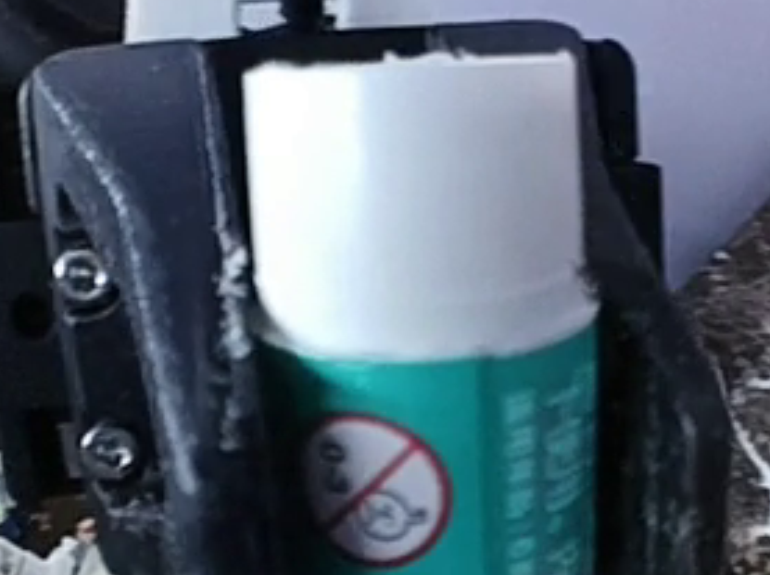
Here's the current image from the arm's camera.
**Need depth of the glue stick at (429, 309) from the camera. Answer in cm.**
The distance from the camera to the glue stick at (429, 309) is 5 centimeters.

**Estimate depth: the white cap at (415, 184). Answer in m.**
The depth of the white cap at (415, 184) is 0.05 meters.

